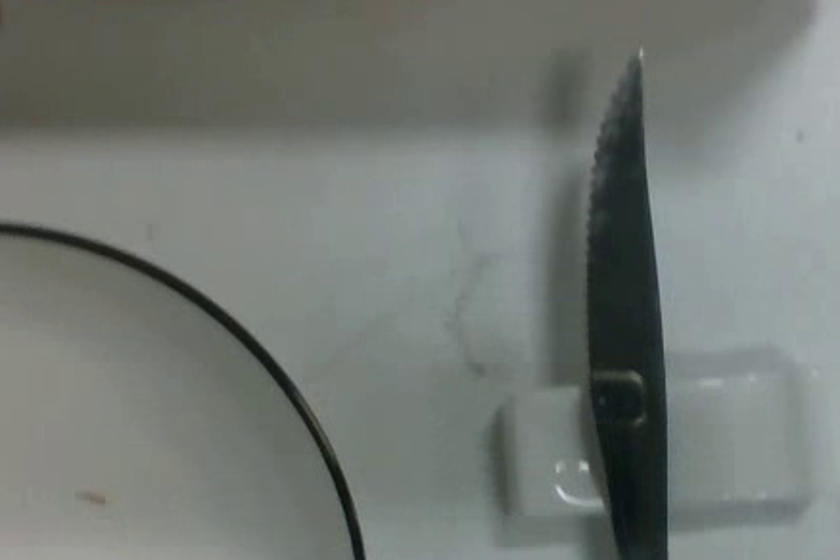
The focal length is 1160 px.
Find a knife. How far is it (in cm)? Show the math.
Location: (622, 273)
Opposite edges: (600, 452), (665, 449)
Size in pixels = √((665 - 600)² + (452 - 449)²) = 65 px
Actual size ≈ 1.4 cm
Depth = focal length × actual size / size in pixels = 1160 × 1.4 / 65 = 25.0 cm
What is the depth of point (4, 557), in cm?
26.8
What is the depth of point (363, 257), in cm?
27.4
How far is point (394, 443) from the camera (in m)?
0.270
